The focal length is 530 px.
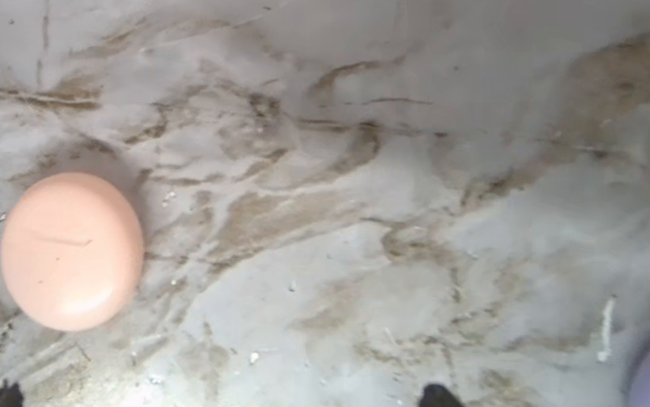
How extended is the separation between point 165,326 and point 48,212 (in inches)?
2.23

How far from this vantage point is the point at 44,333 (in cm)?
18.8

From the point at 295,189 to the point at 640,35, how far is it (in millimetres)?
116

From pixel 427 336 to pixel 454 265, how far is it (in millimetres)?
23

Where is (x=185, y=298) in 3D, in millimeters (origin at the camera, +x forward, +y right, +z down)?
(187, -50, 31)

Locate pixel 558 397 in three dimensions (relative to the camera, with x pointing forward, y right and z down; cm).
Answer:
(19.4, 7.0, 5.5)

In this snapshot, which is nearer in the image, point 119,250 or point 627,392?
point 119,250

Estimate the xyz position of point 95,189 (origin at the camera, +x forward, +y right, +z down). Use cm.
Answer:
(16.6, -7.6, -0.4)

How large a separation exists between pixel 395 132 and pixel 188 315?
93mm

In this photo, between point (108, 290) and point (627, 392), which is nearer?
point (108, 290)

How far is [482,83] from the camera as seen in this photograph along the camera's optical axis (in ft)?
0.59

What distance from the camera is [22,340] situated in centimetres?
18.8

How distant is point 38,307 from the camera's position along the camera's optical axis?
166 mm

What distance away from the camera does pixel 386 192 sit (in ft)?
0.60

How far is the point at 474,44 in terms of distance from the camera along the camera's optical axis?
7.01 inches

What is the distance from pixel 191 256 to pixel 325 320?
50 mm

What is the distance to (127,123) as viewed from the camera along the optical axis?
0.18 m

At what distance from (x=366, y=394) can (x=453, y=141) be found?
84mm

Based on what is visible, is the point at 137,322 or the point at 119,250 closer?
the point at 119,250

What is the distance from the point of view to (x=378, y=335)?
19.0 centimetres

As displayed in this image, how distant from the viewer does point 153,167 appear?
18.1 centimetres
